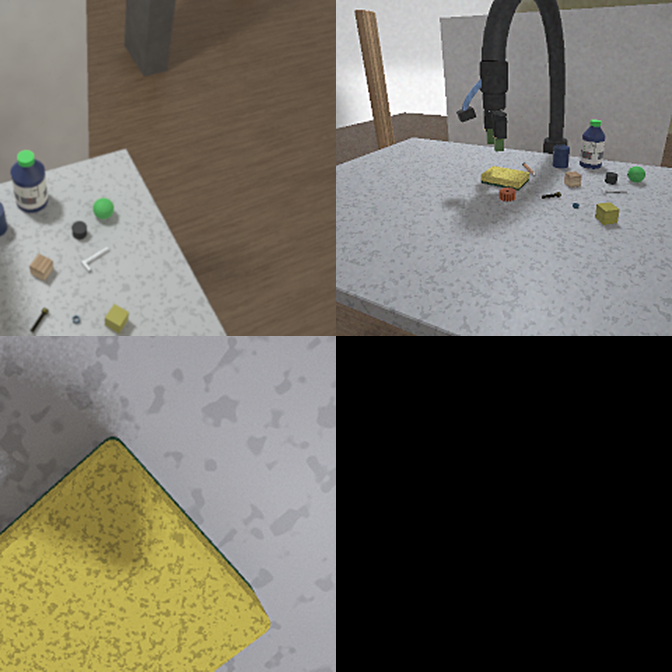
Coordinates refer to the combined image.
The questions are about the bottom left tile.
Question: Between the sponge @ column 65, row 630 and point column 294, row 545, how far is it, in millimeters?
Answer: 78 mm.

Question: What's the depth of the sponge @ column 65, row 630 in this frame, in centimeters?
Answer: 15.5 cm.

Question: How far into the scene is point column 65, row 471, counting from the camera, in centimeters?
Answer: 16.9 cm.

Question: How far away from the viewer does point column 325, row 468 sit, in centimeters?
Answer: 17.5 cm.

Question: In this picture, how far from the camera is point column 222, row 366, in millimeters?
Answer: 164 mm.

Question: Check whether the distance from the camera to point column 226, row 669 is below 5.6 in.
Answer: No.

